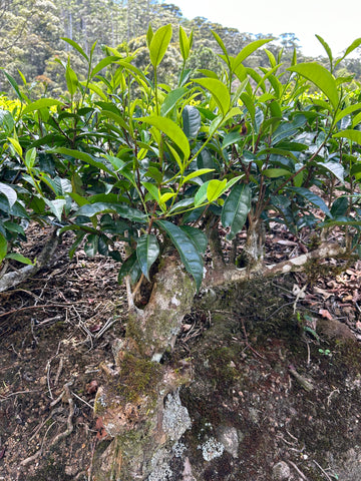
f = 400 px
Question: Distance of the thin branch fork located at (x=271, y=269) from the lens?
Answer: approximately 79.4 cm

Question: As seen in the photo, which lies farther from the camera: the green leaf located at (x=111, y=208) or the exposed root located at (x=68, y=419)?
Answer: the exposed root

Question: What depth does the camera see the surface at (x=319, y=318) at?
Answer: approximately 100.0 cm

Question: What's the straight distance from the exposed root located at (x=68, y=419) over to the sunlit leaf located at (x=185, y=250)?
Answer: approximately 42.8 cm

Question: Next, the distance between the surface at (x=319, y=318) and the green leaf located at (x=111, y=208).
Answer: approximately 66.6 cm

